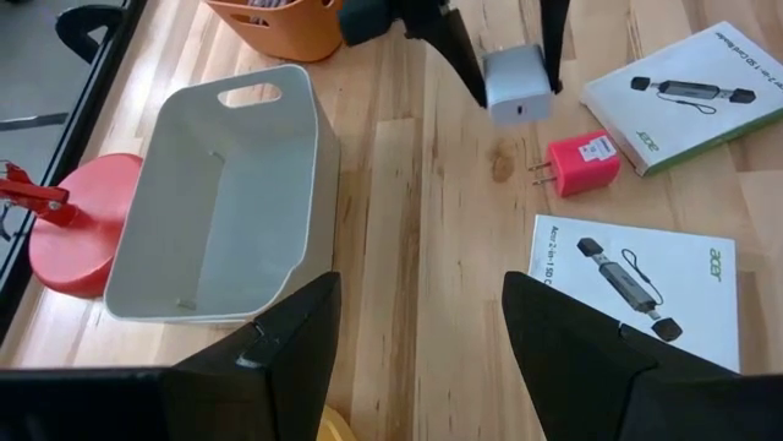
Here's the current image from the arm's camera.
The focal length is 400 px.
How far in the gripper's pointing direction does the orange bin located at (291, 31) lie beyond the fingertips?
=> 32.2 centimetres or so.
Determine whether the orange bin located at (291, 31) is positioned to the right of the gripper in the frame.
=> No
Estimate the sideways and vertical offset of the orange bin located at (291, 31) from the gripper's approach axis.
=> It's 11.0 centimetres left and 10.0 centimetres up in the gripper's frame.
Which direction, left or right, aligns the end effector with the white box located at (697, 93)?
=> Looks like right.
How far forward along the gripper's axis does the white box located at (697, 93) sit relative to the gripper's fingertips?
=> Looks like 20.7 centimetres.
